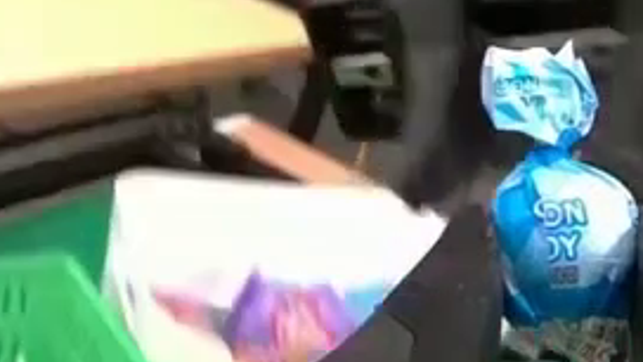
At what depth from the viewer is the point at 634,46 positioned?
0.192m

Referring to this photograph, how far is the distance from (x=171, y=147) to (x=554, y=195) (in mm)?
555

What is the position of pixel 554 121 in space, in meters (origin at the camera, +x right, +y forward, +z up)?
(0.032, 0.102, 0.008)

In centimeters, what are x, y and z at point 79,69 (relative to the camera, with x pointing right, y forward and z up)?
(-20.5, 70.4, 9.8)

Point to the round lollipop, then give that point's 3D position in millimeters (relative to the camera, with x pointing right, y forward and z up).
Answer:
(556,237), at (28, 90, -7)

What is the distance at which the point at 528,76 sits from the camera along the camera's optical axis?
0.347 feet

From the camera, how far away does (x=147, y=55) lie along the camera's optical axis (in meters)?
0.797

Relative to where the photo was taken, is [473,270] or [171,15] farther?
[171,15]

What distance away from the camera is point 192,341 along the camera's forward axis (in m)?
0.339

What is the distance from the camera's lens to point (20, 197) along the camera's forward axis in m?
0.529

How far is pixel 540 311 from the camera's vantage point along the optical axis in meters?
0.092

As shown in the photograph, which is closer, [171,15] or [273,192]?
[273,192]

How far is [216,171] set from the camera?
64.7cm

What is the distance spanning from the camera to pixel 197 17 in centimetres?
97.0

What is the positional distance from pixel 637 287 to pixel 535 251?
0.013m

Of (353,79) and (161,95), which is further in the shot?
(161,95)

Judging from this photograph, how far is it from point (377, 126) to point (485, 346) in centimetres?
22.3
